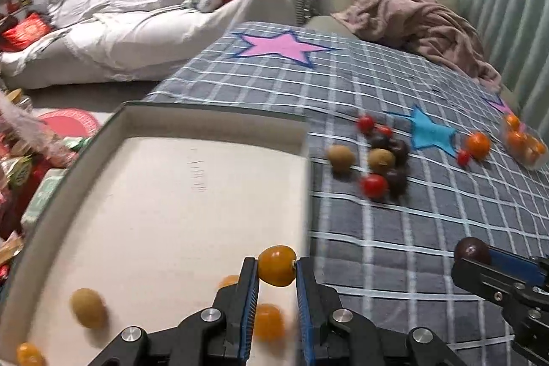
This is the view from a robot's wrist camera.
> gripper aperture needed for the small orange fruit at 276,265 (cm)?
Probably around 1.7 centimetres.
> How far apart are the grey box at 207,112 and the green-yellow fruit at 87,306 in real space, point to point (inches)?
They're about 8.2 inches apart.
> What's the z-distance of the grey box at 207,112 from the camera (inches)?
Roughly 9.9 inches.
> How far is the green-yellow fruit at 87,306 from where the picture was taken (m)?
It's 0.123 metres away.
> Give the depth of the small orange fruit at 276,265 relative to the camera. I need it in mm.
Looks like 116 millimetres.
